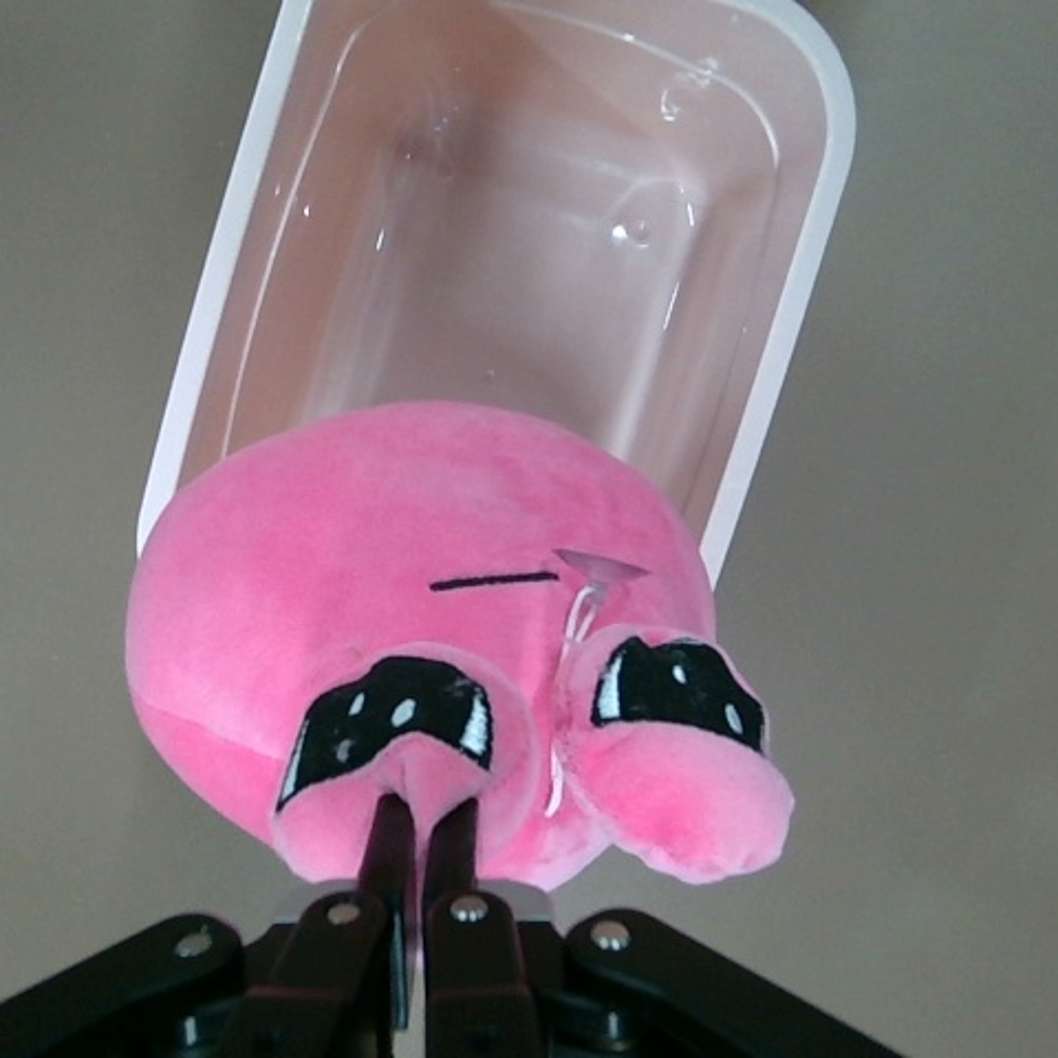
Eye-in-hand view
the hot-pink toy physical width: 0.142 meters
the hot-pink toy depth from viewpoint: 0.193 meters
